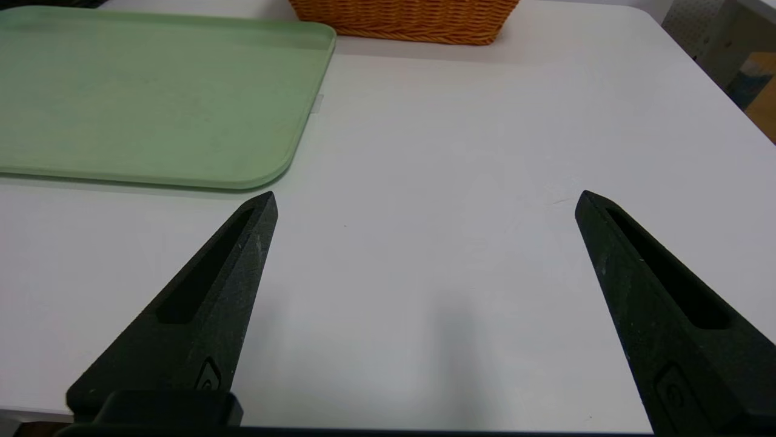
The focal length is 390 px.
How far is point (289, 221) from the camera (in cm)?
25.9
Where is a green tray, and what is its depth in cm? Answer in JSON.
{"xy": [152, 99], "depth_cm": 34.6}
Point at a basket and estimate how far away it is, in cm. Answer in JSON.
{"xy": [451, 22], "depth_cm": 42.1}
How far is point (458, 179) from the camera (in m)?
0.292
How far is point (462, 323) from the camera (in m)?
0.214
